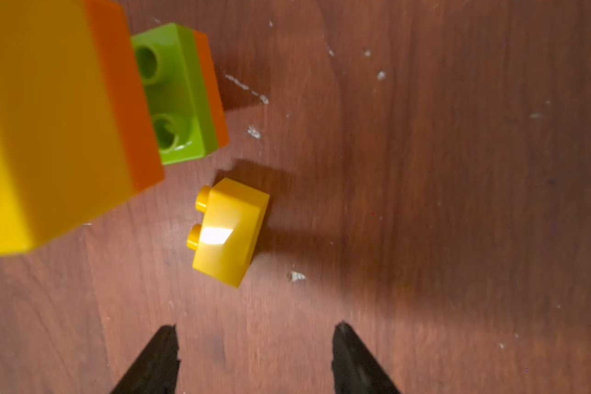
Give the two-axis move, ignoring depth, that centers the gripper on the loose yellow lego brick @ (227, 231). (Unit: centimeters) 1.1 left and 2.3 up
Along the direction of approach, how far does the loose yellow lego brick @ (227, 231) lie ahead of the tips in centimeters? 2.2
